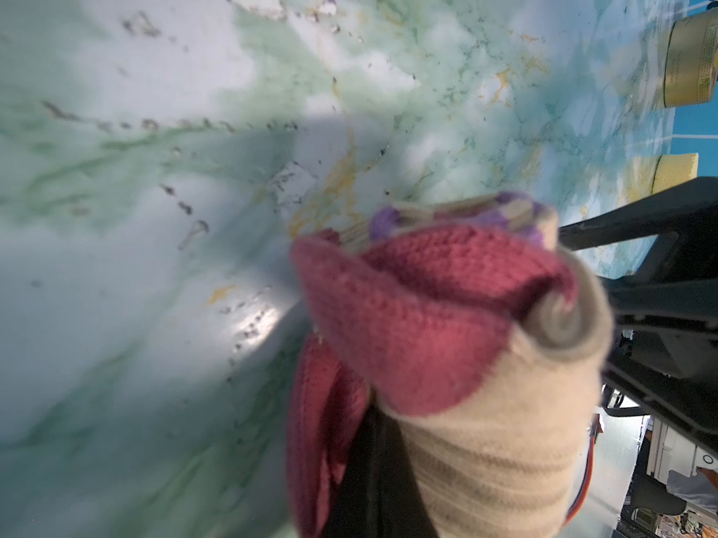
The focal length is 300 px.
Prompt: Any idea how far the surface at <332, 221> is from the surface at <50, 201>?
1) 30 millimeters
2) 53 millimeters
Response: 2) 53 millimeters

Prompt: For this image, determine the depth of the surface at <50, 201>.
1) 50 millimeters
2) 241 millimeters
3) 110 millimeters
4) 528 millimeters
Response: 1) 50 millimeters

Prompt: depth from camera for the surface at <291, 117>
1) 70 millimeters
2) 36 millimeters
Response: 1) 70 millimeters

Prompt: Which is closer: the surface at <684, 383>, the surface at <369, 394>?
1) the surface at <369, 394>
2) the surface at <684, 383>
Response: 1) the surface at <369, 394>

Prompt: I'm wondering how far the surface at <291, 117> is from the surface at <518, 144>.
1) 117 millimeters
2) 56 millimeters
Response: 1) 117 millimeters

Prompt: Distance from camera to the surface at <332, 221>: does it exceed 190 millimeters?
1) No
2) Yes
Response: 1) No

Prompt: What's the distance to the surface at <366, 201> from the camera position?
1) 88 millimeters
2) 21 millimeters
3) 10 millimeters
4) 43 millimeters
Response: 1) 88 millimeters

